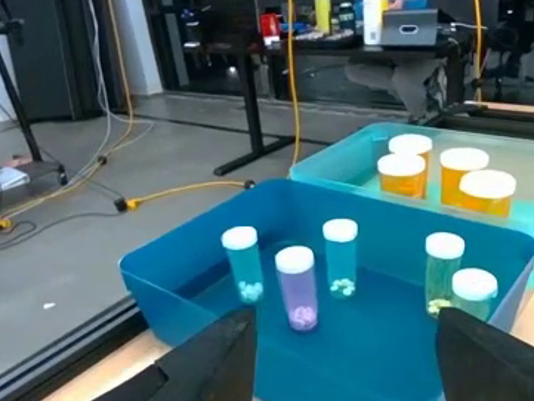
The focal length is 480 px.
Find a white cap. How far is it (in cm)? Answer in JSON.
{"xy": [472, 280], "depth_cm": 30.3}
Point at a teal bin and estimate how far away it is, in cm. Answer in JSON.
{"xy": [374, 341], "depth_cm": 35.6}
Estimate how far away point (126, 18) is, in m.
4.97
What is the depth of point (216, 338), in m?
0.09
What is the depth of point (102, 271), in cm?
222.0
